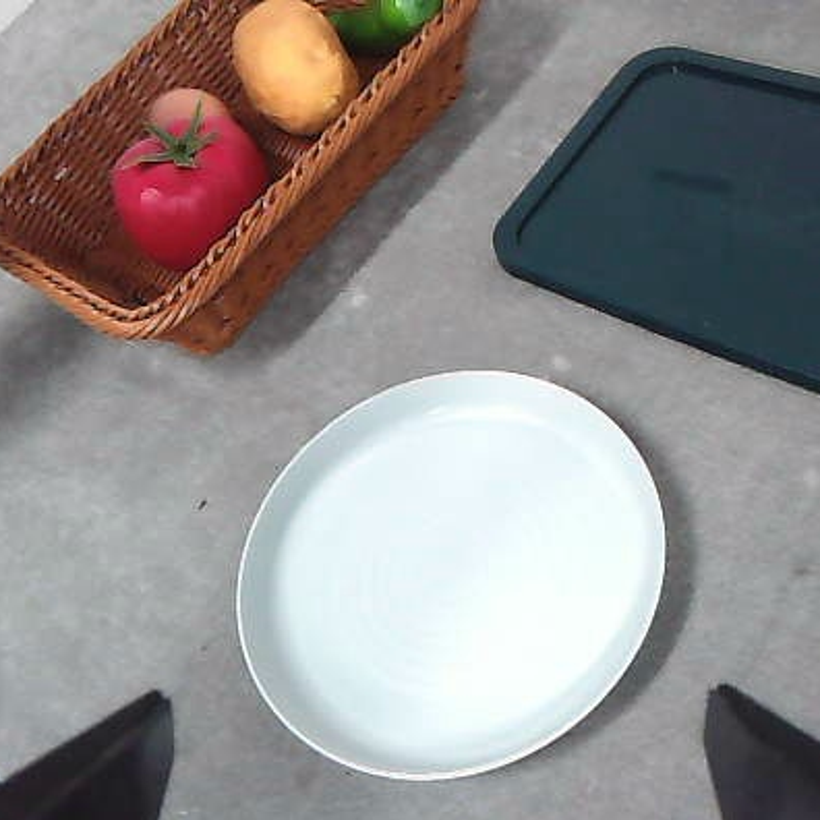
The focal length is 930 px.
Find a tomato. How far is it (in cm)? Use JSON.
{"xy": [187, 179], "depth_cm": 47.6}
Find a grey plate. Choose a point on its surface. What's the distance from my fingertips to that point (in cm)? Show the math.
Where the fingertips would meet: at (446, 718), depth ≈ 12.3 cm
Grey plate: at (456, 570), depth ≈ 39.8 cm
Forward = object depth - fingertip depth = 39.8 - 12.3 = 27.5 cm
Right of the fingertips ≈ 0.7 cm
Down from the fingertips ≈ 0.3 cm
Distance = sqrt(forward^2 + right^2 + down^2) = sqrt(27.5^2 + 0.7^2 + 0.3^2) = 27.5 cm
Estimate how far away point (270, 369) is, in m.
0.49
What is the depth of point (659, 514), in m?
0.37
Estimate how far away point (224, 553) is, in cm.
44.4
